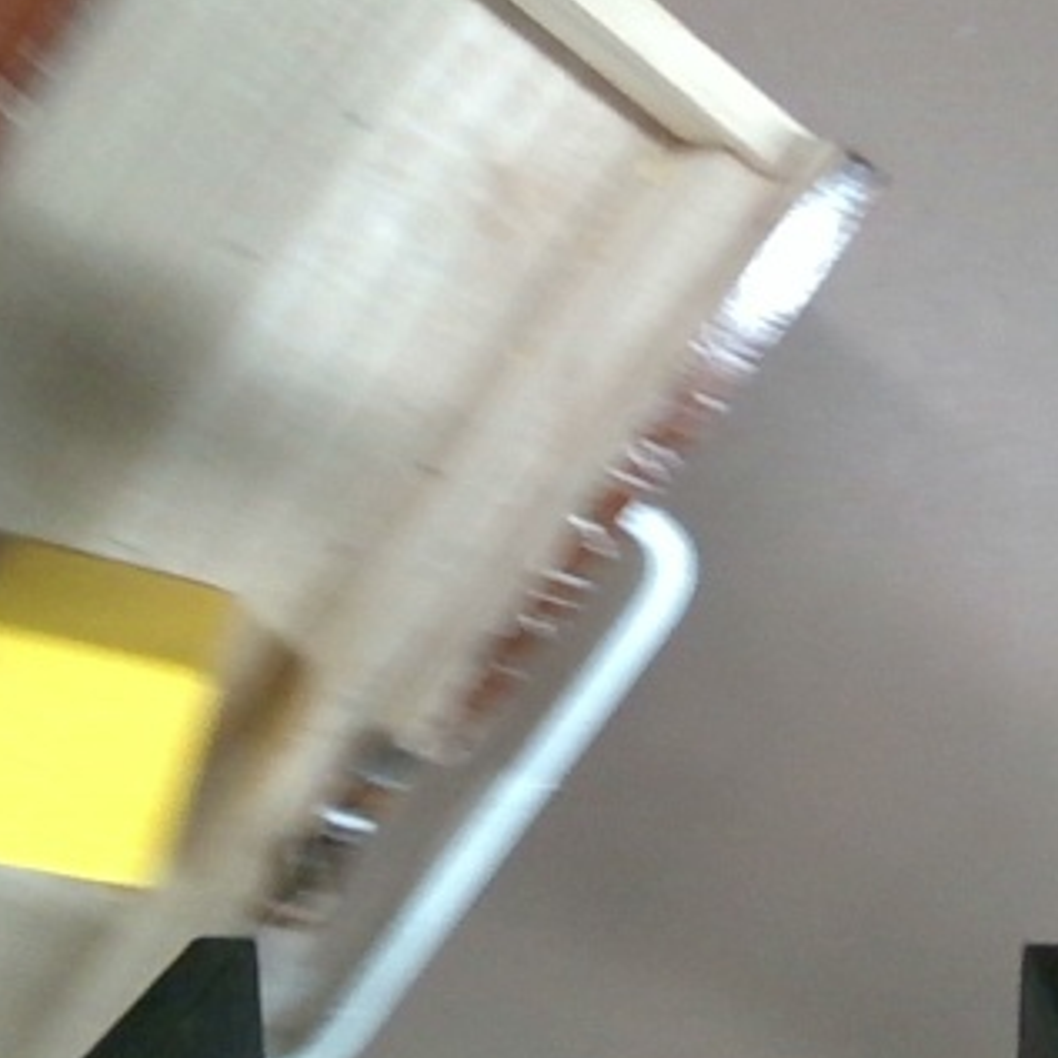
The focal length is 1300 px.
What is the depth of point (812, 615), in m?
0.47
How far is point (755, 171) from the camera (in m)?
0.27
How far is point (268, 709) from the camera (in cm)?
29.8
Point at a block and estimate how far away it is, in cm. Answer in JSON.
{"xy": [61, 682], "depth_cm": 24.0}
